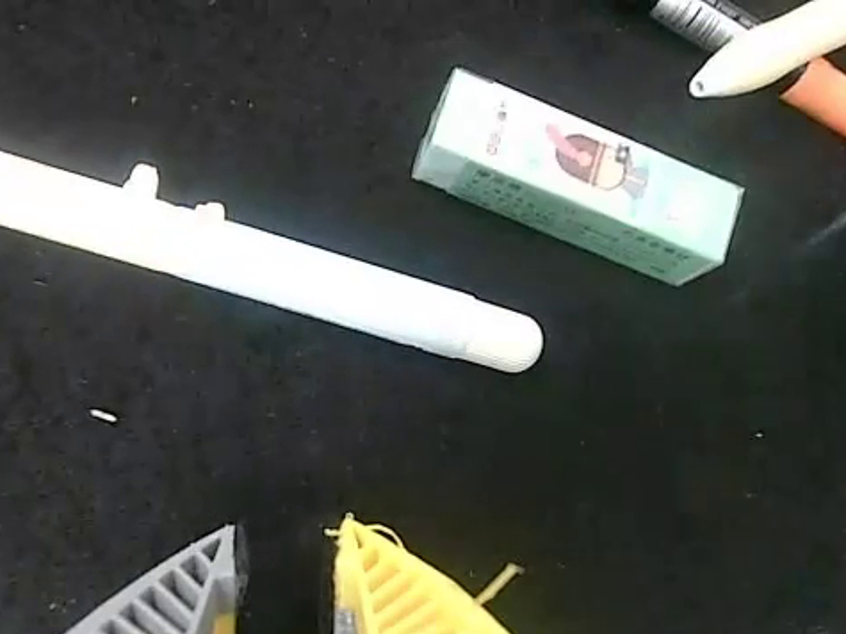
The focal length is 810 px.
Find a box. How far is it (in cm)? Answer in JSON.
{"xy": [506, 152], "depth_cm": 14.7}
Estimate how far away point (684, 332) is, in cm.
16.0
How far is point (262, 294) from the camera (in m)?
0.14
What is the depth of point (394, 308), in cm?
14.5
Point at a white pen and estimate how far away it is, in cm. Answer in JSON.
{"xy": [768, 52], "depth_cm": 16.4}
